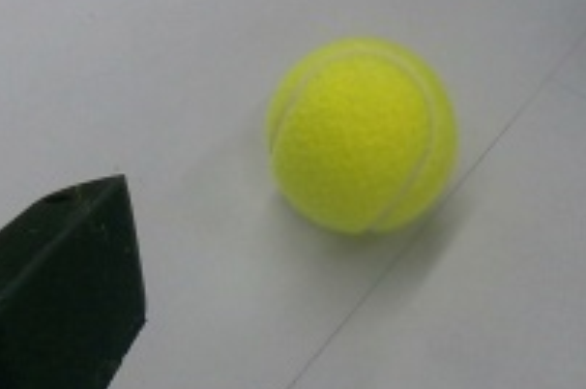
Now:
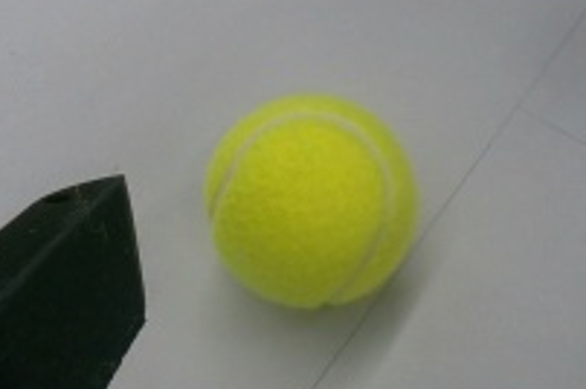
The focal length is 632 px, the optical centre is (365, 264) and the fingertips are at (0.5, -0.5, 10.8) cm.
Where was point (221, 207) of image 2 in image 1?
[284, 130]
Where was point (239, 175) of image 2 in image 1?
[302, 99]
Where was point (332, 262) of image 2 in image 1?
[381, 179]
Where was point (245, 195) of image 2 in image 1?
[306, 117]
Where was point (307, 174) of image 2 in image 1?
[362, 99]
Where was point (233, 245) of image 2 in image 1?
[292, 164]
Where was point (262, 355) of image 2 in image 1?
[308, 279]
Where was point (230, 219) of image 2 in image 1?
[292, 139]
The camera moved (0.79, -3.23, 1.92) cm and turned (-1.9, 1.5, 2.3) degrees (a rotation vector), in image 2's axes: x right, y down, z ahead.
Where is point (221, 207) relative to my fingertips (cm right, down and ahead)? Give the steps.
Match in image 1: (284, 130)
Lens distortion: small
Corrected for the turn = (284, 130) rotated by (1.9, -1.5, -2.3) degrees = (261, 111)
Parallax in y = 111 - 207 = -96 px
Pixels from centre = 111 - 264 = -153 px
Depth = (focal length * move down - pixels from centre * move ahead) / parallax = (632 * (-3.23) - (-153) * 1.92) / (-96) = (-2041.36 - (-293.76)) / (-96) = -1747.6 / (-96) = 18.2 cm
Right of the camera = (x - centre x) * depth / focal length = (221 - 365) * 18.2 / 632 = -4.1 cm
Down from the camera = (y - centre y) * depth / focal length = (207 - 264) * 18.2 / 632 = -1.6 cm
Offset = (right, down, depth) - fingertips = (-4.1, -1.6, 18.2) - (0.5, -0.5, 10.8) = (-4.6, -1.1, 7.4) cm
Between the fingers? no
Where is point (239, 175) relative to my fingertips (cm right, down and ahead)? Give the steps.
Match in image 1: (302, 99)
Lens distortion: small
Corrected for the turn = (302, 99) rotated by (1.9, -1.5, -2.3) degrees = (277, 79)
Parallax in y = 79 - 175 = -96 px
Pixels from centre = 79 - 264 = -185 px
Depth = (focal length * move down - pixels from centre * move ahead) / parallax = (632 * (-3.23) - (-185) * 1.92) / (-96) = (-2041.36 - (-355.2)) / (-96) = -1686.16 / (-96) = 17.6 cm
Right of the camera = (x - centre x) * depth / focal length = (239 - 365) * 17.6 / 632 = -3.5 cm
Down from the camera = (y - centre y) * depth / focal length = (175 - 264) * 17.6 / 632 = -2.5 cm
Offset = (right, down, depth) - fingertips = (-3.5, -2.5, 17.6) - (0.5, -0.5, 10.8) = (-4.0, -2.0, 6.8) cm
Between the fingers? no
